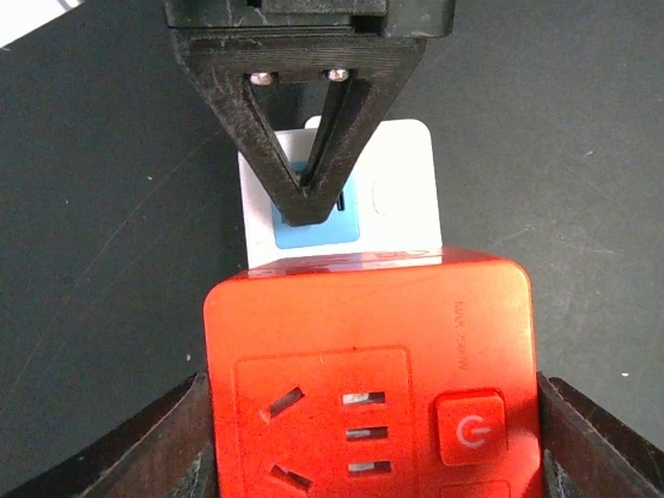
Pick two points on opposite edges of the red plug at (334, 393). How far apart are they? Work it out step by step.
Physical size ≈ 5.7 cm
Endpoints: (213, 400), (535, 382)
Size in pixels = √((535 − 213)² + (400 − 382)²) = 323 px
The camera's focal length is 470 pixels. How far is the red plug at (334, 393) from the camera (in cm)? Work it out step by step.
Depth = focal length × physical size ÷ size in pixels = 470 × 5.7 ÷ 323 = 8.3 cm
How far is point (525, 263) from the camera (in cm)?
22.2
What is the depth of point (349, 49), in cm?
12.0
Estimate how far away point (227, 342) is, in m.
0.081
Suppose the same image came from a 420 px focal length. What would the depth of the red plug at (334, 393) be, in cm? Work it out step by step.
Depth = focal length × physical size ÷ size in pixels = 420 × 5.7 ÷ 323 = 7.4 cm
